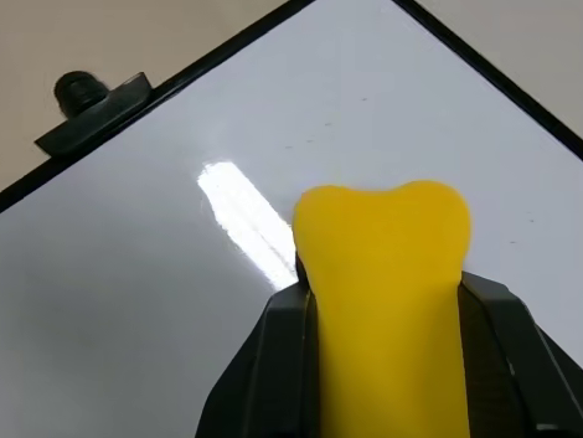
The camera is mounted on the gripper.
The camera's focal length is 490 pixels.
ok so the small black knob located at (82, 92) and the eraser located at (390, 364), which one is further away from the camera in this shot The small black knob
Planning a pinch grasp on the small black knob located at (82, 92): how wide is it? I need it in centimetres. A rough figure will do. 1 centimetre
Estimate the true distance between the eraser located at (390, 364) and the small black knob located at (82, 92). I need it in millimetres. 102 millimetres
